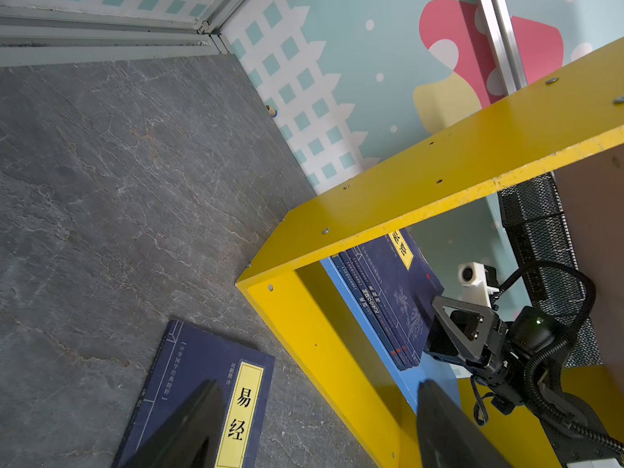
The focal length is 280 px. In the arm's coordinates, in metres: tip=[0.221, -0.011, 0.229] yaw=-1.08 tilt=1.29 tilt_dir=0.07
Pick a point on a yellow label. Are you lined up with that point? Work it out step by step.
Yellow label: at (234, 439)
Where the gripper would land if lowered vertically: (63, 425)
Offset right in the picture ≈ 0.148 m
Offset up in the picture ≈ -0.009 m
Picture right, in the arm's axes = (cos(yaw), sin(yaw)) = (cos(-1.08), sin(-1.08)) = (0.471, -0.882)
Picture up, in the arm's axes = (-sin(yaw), cos(yaw)) = (0.882, 0.471)
Move = offset right × picture right + offset up × picture up = 0.148 × (0.471, -0.882) + (-0.009) × (0.882, 0.471) = (0.062, -0.135) m
Target = tip + move = (0.221, -0.011) + (0.062, -0.135) = (0.283, -0.146) m
Distance to move = √(0.062² + (-0.135)²) = 0.149 m
Lined up (within 0.02 m)? 0.149 ≥ 0.02, so no
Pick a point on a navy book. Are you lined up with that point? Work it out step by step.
Navy book: at (195, 357)
Where the gripper would land if lowered vertically: (63, 425)
Offset right in the picture ≈ 0.086 m
Offset up in the picture ≈ 0.057 m
Picture right, in the arm's axes = (cos(yaw), sin(yaw)) = (cos(-1.08), sin(-1.08)) = (0.471, -0.882)
Picture up, in the arm's axes = (-sin(yaw), cos(yaw)) = (0.882, 0.471)
Move = offset right × picture right + offset up × picture up = 0.086 × (0.471, -0.882) + 0.057 × (0.882, 0.471) = (0.091, -0.049) m
Target = tip + move = (0.221, -0.011) + (0.091, -0.049) = (0.312, -0.060) m
Distance to move = √(0.091² + (-0.049)²) = 0.103 m
Lined up (within 0.02 m)? 0.103 ≥ 0.02, so no
